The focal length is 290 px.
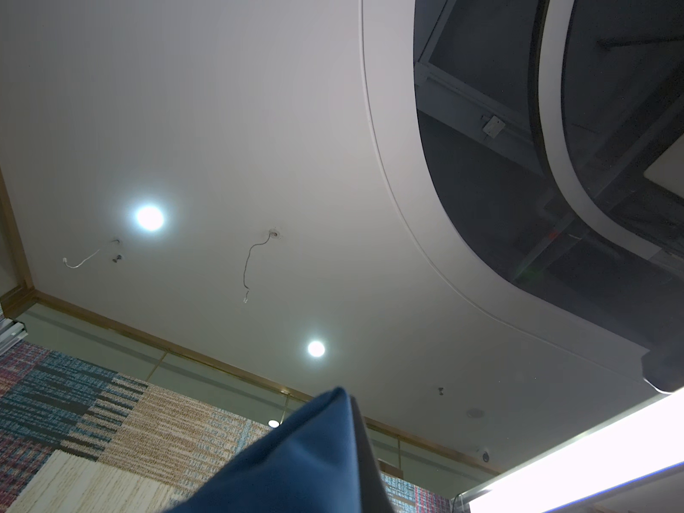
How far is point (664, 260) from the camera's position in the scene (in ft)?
4.84

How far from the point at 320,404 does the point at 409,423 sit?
292.1cm

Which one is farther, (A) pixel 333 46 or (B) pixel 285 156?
(B) pixel 285 156

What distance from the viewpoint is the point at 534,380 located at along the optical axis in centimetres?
212.6

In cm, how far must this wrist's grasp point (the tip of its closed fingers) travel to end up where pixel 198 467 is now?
60.2

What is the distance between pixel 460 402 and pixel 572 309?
109.0cm

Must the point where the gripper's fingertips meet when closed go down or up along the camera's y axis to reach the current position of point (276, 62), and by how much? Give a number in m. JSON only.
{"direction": "up", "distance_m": 0.841}

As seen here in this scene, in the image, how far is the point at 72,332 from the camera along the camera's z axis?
7.472 feet

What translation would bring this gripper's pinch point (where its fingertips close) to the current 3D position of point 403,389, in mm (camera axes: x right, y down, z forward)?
(496, 960, 2273)

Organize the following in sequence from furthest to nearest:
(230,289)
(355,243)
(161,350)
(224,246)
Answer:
(161,350) → (230,289) → (224,246) → (355,243)

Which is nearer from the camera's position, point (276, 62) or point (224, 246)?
point (276, 62)

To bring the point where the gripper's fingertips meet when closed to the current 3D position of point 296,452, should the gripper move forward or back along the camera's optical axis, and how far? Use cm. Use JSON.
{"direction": "back", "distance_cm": 2.3}

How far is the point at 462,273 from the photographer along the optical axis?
170.3cm

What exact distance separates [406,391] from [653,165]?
2.00 metres

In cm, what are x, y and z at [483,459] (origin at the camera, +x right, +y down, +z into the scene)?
(134.5, 180.3, 279.5)

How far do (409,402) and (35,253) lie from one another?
3066 millimetres

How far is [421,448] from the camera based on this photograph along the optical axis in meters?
2.73

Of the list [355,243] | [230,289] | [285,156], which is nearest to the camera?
[285,156]

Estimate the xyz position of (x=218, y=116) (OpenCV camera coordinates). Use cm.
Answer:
(-60.3, -64.3, 138.9)

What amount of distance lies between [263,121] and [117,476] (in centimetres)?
130.2

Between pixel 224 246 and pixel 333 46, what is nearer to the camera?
pixel 333 46

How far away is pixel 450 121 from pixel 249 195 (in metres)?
1.23

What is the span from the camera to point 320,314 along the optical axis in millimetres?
2029

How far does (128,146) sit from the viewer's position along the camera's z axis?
154.2 centimetres

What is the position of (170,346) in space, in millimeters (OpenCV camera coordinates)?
(-1447, 702, 2447)

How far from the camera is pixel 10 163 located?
5.634 ft

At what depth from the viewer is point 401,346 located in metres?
2.09
